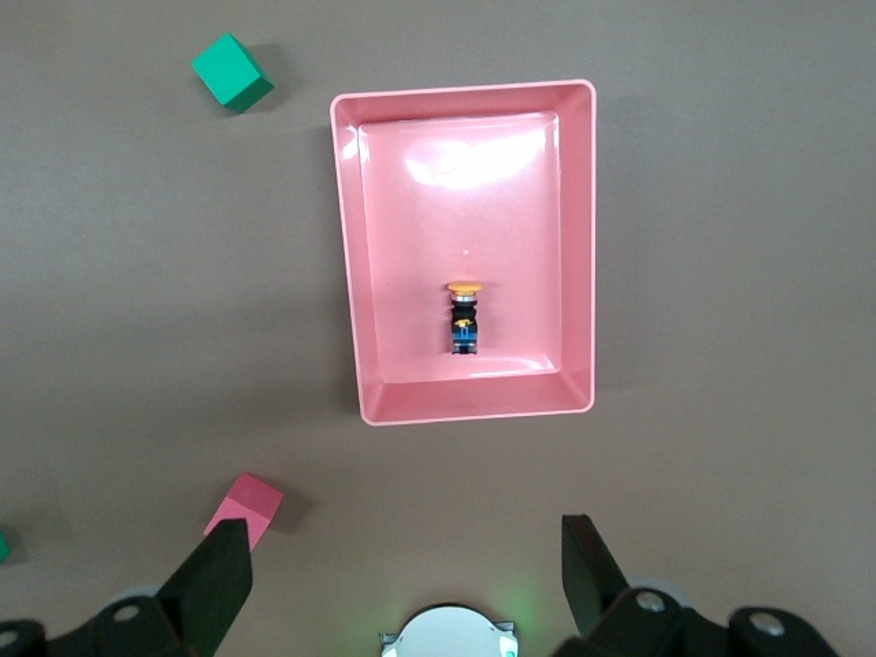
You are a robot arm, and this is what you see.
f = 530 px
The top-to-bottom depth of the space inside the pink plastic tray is 9.3 centimeters.
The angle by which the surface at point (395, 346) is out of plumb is 90°.
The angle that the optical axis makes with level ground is 76°.
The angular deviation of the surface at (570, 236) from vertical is 5°.
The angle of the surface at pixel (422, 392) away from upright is 4°.
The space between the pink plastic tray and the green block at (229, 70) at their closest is 8.4 centimeters.
